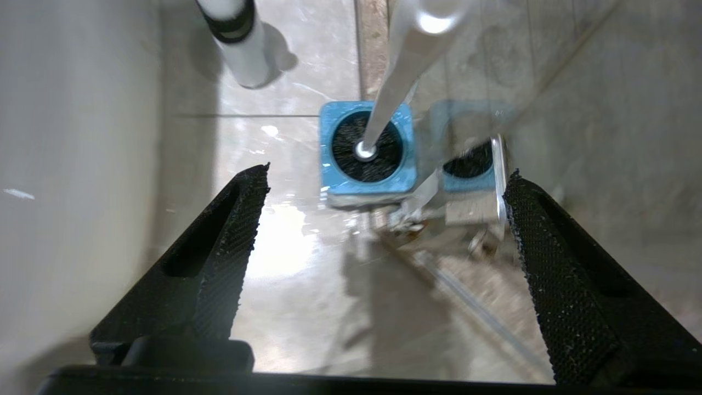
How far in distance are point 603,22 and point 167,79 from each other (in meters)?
0.722

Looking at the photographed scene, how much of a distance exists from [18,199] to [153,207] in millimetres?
235

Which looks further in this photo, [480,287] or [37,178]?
[480,287]

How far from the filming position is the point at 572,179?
55.3cm

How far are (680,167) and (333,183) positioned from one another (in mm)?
619

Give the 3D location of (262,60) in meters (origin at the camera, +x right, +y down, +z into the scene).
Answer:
(-0.119, -0.184, 0.483)

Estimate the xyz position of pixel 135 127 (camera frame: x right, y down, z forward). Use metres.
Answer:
(-0.277, -0.088, 0.457)

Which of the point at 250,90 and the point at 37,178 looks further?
the point at 250,90

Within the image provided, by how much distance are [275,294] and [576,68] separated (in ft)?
1.984

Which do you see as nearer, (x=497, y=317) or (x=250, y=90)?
(x=497, y=317)

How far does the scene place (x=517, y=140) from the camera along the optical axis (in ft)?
1.818

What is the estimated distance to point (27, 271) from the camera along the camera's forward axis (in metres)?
0.292

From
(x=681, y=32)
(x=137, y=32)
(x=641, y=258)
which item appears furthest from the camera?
(x=681, y=32)

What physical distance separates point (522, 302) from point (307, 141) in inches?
15.27

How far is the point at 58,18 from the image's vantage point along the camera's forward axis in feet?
1.025

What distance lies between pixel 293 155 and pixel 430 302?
30.0 centimetres

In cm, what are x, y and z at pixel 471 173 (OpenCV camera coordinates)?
(8.9, -1.7, 26.0)

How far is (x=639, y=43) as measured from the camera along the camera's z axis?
60.7cm

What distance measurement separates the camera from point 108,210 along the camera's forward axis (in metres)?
0.408

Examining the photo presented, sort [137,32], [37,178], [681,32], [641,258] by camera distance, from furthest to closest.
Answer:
1. [681,32]
2. [641,258]
3. [137,32]
4. [37,178]

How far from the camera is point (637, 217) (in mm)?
561

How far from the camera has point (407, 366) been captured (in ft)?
1.678

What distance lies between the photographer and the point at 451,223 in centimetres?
30.3
